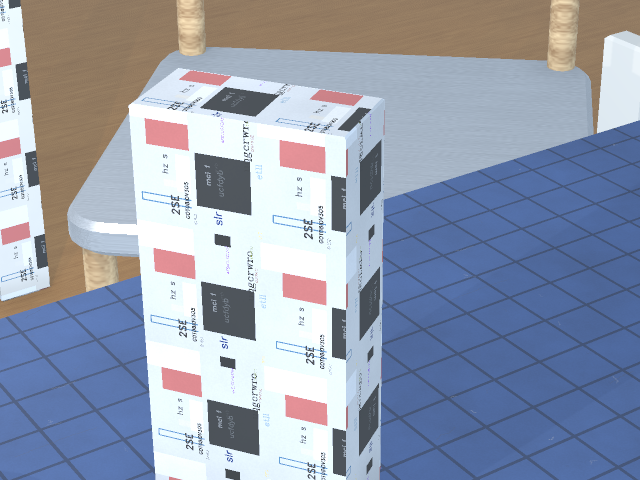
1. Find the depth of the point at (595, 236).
0.873 meters
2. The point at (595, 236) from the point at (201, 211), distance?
0.360 meters
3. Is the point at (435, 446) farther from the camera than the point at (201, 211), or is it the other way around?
the point at (435, 446)
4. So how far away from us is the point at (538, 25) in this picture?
2.988 meters
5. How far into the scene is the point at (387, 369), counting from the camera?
0.751 meters
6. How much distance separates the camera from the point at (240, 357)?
0.600 meters
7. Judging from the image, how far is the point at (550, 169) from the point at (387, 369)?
0.255 meters
